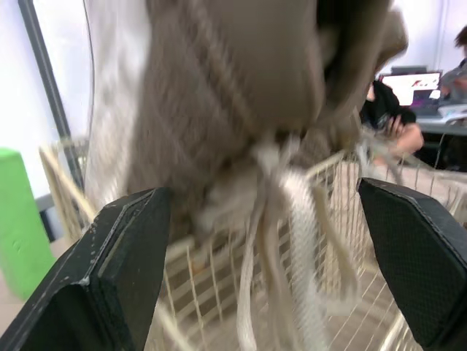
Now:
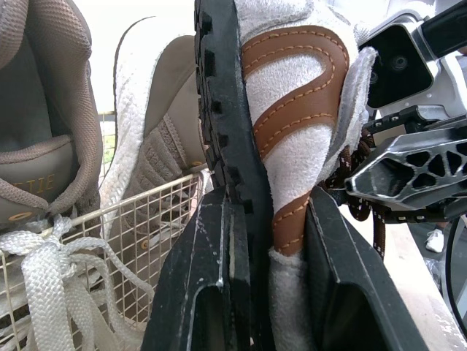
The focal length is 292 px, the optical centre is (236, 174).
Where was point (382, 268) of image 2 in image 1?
on the gripper
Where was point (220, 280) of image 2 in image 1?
moved
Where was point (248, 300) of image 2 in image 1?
on the gripper
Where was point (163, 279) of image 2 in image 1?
on the gripper
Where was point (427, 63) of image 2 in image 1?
out of view
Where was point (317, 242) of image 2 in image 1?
on the gripper
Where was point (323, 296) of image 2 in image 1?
on the gripper
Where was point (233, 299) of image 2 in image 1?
on the gripper
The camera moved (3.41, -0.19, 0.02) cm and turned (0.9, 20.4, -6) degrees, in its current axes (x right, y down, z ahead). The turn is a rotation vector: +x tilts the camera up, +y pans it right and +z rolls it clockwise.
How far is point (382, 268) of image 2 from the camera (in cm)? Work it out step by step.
Match in image 1: it moves with the camera, so can't triangulate
Estimated depth ≈ 6.0 cm
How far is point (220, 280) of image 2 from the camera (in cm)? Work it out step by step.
Match in image 1: it moved, so can't triangulate
Estimated depth ≈ 5.7 cm
